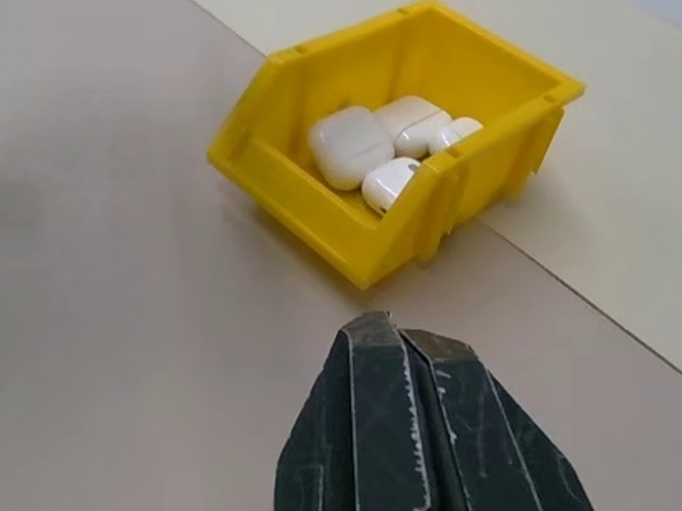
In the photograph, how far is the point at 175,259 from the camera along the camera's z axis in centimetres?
32.9

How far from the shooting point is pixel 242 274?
0.326 m

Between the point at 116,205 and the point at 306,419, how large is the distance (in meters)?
0.306

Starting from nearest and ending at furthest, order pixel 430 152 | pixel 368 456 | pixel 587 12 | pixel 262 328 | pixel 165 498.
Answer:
pixel 368 456 < pixel 165 498 < pixel 262 328 < pixel 430 152 < pixel 587 12

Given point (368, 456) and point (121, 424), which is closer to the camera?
point (368, 456)

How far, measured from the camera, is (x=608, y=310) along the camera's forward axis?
342mm

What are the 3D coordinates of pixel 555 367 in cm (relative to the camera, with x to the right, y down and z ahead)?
(10.1, 5.3, 30.8)

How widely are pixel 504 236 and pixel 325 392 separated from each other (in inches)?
12.35

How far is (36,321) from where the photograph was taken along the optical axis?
29.2 cm

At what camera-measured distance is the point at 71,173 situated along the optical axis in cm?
36.4

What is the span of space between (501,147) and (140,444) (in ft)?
0.741

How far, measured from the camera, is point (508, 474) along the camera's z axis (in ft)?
0.202

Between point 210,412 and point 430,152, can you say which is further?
point 430,152

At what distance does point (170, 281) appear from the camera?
0.318m

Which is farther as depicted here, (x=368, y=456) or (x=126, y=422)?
(x=126, y=422)

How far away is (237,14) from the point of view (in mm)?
514

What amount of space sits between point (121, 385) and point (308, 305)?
0.303 ft

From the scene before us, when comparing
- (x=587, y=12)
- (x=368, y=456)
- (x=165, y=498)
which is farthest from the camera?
(x=587, y=12)

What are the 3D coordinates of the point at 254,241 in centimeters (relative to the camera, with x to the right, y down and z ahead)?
(-4.4, -0.7, 34.4)

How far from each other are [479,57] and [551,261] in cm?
12.6

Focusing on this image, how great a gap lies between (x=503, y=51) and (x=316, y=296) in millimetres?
180

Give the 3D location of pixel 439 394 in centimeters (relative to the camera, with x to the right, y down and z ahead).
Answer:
(1.0, 1.5, 7.0)

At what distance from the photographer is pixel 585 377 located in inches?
12.09
